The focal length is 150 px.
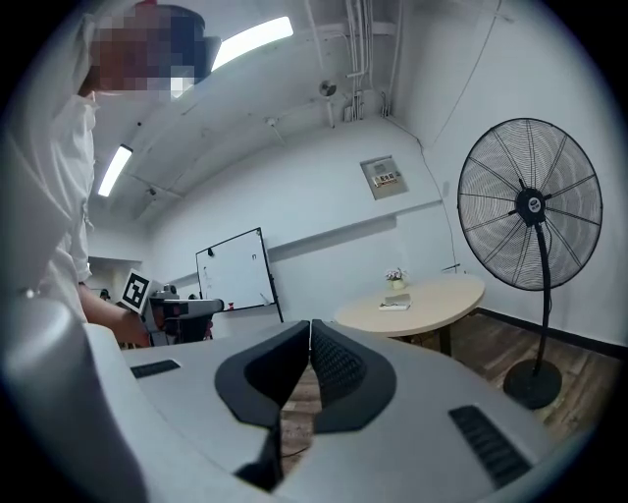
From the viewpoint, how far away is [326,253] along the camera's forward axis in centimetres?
179.8

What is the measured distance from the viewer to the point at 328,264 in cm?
177.8

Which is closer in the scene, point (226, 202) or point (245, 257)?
point (245, 257)

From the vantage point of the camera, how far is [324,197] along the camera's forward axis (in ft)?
5.622

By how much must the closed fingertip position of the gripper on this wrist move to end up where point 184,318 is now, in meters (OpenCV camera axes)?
(-0.193, 0.054, 0.067)

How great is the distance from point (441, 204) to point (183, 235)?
4066 mm

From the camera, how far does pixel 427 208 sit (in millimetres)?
1487

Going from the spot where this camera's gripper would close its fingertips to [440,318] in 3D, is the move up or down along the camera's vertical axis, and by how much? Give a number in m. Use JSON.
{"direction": "down", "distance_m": 0.211}

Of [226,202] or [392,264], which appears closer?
[392,264]

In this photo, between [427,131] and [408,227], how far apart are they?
1.232 m

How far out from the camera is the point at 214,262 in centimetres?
179.1

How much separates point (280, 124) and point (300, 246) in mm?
1765

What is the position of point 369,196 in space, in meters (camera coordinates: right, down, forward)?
(0.637, -0.611, 1.603)

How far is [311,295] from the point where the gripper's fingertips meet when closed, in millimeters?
1756

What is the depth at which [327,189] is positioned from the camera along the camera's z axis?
1.718 meters

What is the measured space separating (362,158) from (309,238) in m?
1.229

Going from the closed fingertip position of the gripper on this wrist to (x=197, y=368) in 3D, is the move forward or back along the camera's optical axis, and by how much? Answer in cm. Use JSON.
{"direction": "back", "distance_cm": 5.8}

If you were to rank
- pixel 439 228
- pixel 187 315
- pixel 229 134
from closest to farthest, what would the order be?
pixel 187 315
pixel 439 228
pixel 229 134

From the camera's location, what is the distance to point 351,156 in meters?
1.699

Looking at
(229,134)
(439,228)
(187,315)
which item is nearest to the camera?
(187,315)

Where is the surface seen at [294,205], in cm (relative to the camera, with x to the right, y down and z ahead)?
(-24.3, -54.4, 178.2)

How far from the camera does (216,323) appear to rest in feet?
6.635

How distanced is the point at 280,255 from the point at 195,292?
5.682 feet

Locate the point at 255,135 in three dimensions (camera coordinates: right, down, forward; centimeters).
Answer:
(-84.7, -165.0, 173.5)

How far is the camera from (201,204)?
216.2 centimetres

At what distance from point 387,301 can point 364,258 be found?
932 mm
